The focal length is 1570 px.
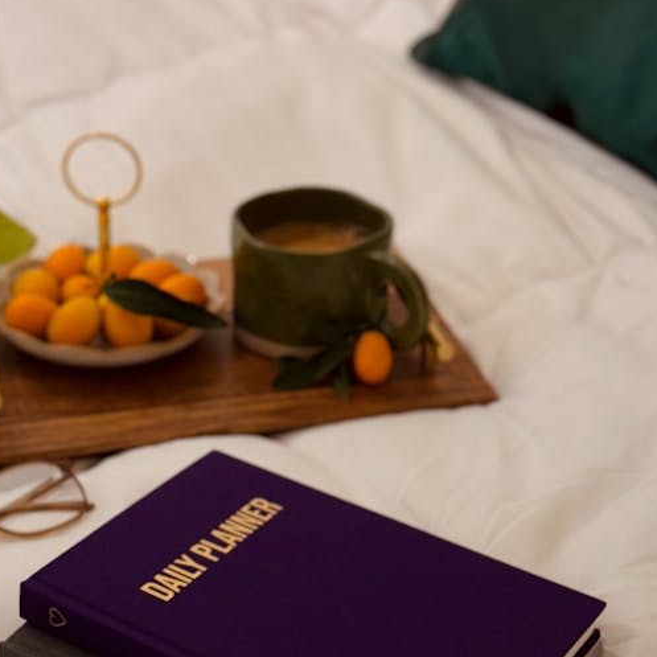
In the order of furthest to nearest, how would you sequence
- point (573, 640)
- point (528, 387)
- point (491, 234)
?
point (491, 234) > point (528, 387) > point (573, 640)

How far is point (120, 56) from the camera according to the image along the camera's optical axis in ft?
4.64

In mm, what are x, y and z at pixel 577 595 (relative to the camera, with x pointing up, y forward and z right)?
(-129, 757, 120)

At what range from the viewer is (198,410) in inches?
38.3

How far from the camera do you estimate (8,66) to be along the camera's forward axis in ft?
4.51

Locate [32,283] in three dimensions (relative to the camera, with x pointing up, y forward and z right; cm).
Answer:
(3, 102, -19)

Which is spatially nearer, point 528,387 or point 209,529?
point 209,529

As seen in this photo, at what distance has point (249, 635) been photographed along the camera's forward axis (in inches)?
28.0

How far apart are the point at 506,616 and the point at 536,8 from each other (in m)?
0.75

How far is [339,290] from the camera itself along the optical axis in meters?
1.02

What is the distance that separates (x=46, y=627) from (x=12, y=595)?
2.0 inches

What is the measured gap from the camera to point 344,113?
4.49 feet

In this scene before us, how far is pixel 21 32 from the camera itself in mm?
1406

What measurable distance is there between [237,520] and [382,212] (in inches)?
13.3

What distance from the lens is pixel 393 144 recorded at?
1344mm

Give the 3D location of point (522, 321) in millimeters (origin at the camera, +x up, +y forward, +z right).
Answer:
(5, 1093, 136)

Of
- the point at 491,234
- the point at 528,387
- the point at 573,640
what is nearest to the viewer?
the point at 573,640

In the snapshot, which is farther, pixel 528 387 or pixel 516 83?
pixel 516 83

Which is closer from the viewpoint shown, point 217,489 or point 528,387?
point 217,489

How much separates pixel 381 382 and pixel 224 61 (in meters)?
0.52

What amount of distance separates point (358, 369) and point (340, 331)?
35mm

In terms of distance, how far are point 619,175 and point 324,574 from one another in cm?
66

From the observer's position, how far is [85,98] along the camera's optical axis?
1.37 metres
